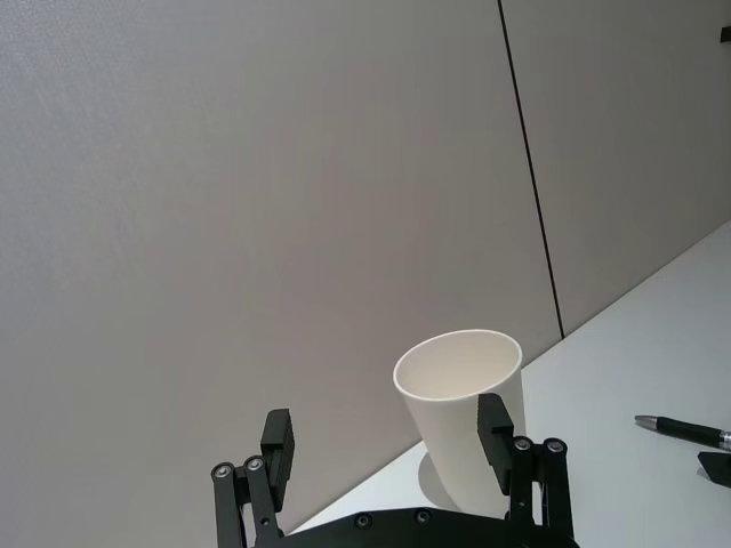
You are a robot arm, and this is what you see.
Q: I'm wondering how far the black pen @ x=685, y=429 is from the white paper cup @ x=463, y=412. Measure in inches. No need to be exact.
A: 7
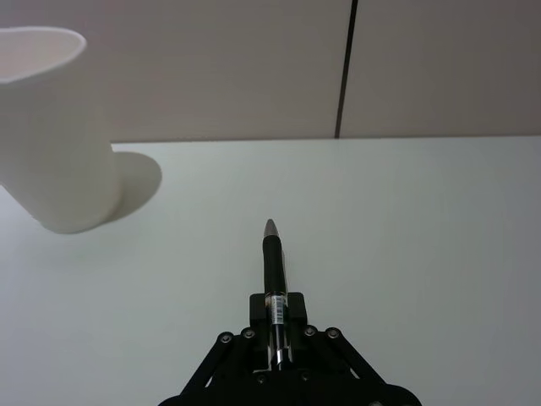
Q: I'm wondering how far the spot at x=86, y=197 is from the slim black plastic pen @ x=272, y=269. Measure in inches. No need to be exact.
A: 5
